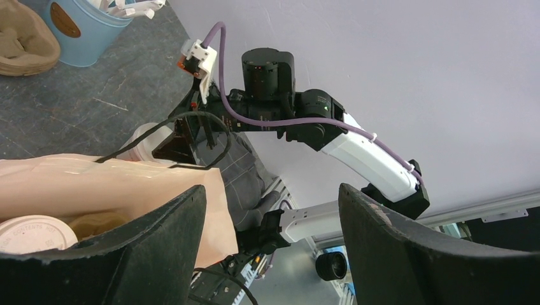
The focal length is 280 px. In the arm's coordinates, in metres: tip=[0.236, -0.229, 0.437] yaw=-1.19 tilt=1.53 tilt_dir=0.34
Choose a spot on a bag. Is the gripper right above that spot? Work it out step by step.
Bag: at (62, 187)
Where the gripper would land: (30, 288)
Error right in the image ≈ -0.050 m, ignoring height (the point only appears right of the landing spot because of the viewpoint)
Error up in the image ≈ 0.069 m
Image right, in the arm's axes = (cos(yaw), sin(yaw)) = (cos(-1.19), sin(-1.19)) = (0.372, -0.928)
Image up, in the arm's axes = (-sin(yaw), cos(yaw)) = (0.928, 0.372)
Move = error right · image right + error up · image up = -0.050 · (0.372, -0.928) + 0.069 · (0.928, 0.372) = (0.045, 0.072) m
Goal = tip + move = (0.236, -0.229) + (0.045, 0.072) = (0.281, -0.157) m
Length of the move = √(0.045² + 0.072²) = 0.085 m
Lined up (within 0.02 m)? 0.085 ≥ 0.02, so no
